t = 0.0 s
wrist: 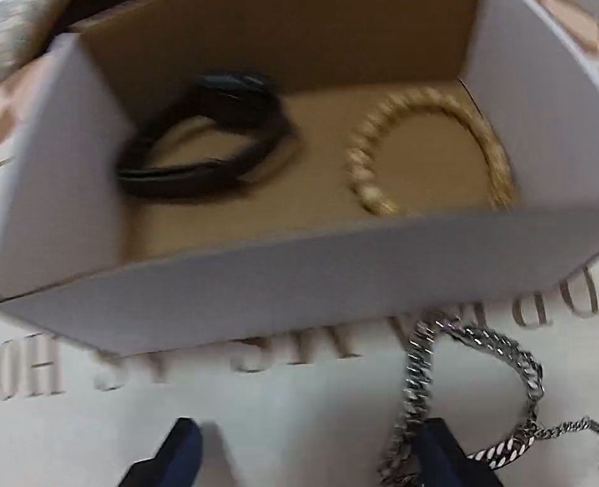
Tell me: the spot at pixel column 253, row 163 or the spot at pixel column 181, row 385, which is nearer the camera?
spot at pixel column 181, row 385
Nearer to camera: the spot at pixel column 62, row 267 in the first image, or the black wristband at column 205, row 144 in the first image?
spot at pixel column 62, row 267 in the first image
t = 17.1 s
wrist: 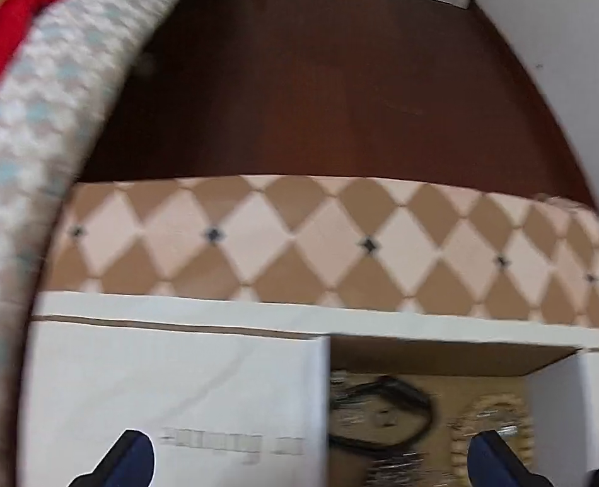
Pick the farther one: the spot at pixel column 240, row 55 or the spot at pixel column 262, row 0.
spot at pixel column 262, row 0
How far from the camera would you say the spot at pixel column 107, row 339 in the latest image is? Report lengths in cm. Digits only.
24.7
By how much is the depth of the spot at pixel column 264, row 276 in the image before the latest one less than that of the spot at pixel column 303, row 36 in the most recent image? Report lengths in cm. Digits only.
120.9
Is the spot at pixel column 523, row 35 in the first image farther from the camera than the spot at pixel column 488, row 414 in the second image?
no
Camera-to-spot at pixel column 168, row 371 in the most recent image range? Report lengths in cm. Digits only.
23.9
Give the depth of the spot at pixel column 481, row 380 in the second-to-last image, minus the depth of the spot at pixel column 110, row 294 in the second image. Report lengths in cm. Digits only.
-14.7
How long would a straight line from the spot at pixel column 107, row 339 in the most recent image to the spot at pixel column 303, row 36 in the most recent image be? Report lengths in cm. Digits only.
135.1
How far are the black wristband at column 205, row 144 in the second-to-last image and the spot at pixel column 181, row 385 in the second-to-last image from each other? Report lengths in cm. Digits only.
10.7
